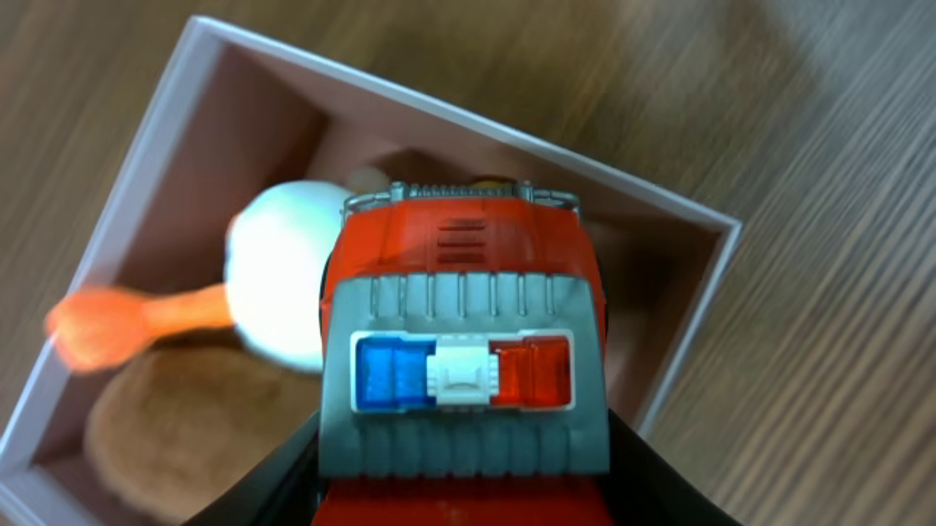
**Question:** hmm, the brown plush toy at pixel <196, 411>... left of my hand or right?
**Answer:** left

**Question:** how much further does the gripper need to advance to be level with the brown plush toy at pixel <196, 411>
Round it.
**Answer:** ~2 inches

